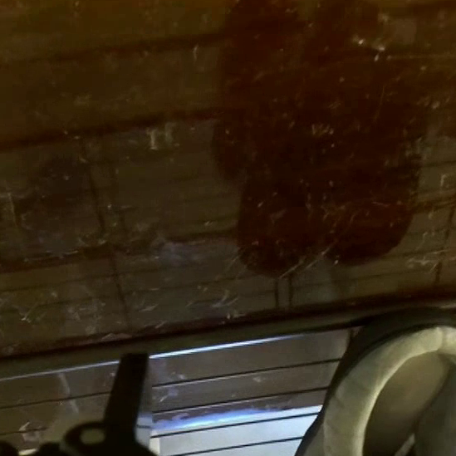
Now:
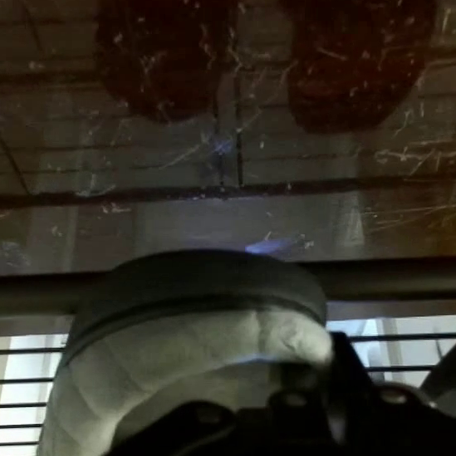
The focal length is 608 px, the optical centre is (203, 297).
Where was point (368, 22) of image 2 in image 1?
[398, 185]
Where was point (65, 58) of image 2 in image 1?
[225, 218]
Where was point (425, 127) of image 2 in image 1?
[435, 242]
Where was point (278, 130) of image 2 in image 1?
[346, 252]
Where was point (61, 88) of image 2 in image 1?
[219, 236]
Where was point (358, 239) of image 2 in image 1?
hidden
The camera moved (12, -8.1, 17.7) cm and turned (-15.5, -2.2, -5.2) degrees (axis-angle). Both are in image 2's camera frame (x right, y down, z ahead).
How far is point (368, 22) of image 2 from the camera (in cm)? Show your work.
In image 1: (398, 185)
Lens distortion: small
Corrected for the turn = (398, 185) rotated by (15.5, 2.2, 5.2) degrees = (461, 21)
Shift in x = 461 - 368 = 93 px
Pixels from centre = 461 - 203 = 258 px
Depth = (focal length × move right - pixels from centre × move ahead) / shift = (608 × 12 - 258 × 17.7) / 93 = (7296 - 4566.6) / 93 = 2729.4 / 93 = 29.3 cm
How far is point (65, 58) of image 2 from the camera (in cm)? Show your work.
In image 1: (225, 218)
Lens distortion: small
Corrected for the turn = (225, 218) rotated by (15.5, 2.2, 5.2) degrees = (267, 44)
Shift in x = 267 - 65 = 202 px
Pixels from centre = 267 - 203 = 64 px
Depth = (focal length × move right - pixels from centre × move ahead) / shift = (608 × 12 - 64 × 17.7) / 202 = (7296 - 1132.8) / 202 = 6163.2 / 202 = 30.5 cm
